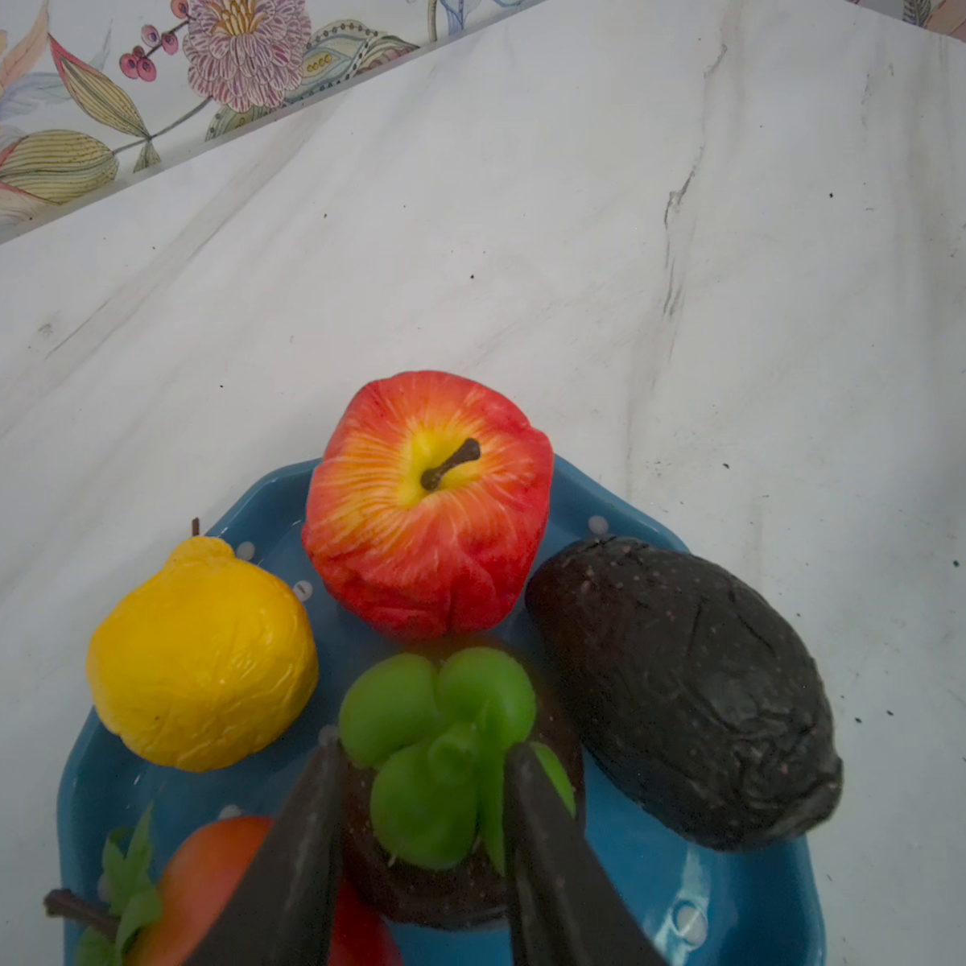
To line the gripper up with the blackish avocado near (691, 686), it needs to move 6 cm right.
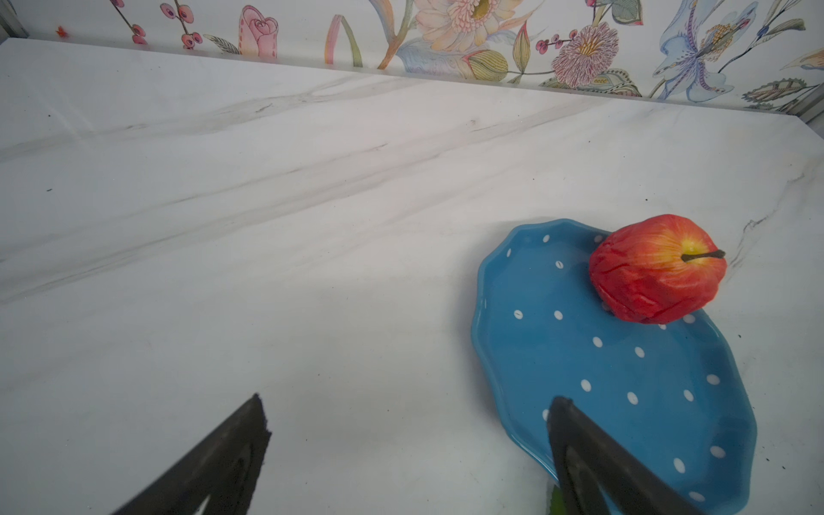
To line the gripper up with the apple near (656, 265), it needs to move 15 cm right.
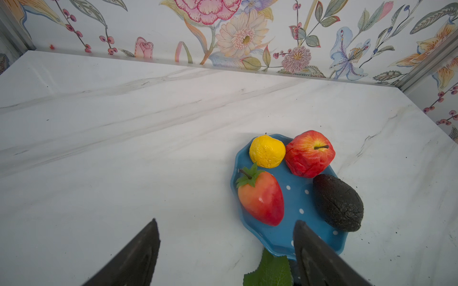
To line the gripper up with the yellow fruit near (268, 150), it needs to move 6 cm right.
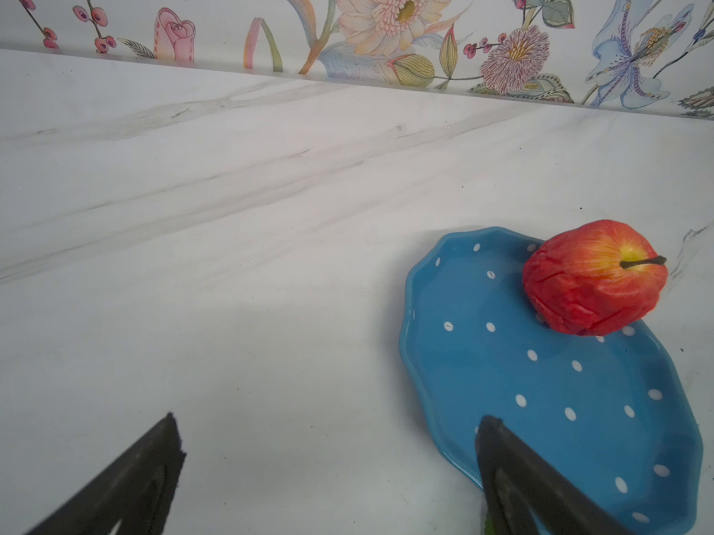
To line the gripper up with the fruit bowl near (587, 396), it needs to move 17 cm right.
